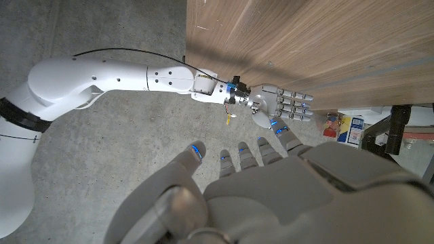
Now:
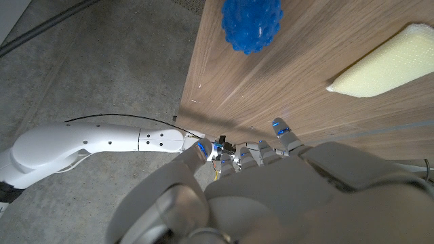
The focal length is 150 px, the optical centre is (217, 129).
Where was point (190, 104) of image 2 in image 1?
[197, 32]
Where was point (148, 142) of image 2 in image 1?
[156, 81]
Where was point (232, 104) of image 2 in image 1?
[246, 28]
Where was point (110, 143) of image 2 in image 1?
[118, 80]
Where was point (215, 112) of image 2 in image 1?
[227, 44]
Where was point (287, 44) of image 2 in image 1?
out of view
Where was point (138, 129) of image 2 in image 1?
[146, 66]
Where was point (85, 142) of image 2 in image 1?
[94, 78]
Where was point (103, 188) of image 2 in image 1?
[125, 130]
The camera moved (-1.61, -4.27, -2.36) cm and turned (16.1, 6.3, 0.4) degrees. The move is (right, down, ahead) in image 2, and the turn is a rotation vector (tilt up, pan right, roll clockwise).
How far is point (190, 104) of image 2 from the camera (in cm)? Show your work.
Same point in image 1: (197, 32)
Lens distortion: small, but non-square pixels can throw off triangulation
Depth ≈ 45.6 cm
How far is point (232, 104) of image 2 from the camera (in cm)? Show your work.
Same point in image 1: (246, 28)
Lens distortion: small, but non-square pixels can throw off triangulation
Depth ≈ 40.5 cm
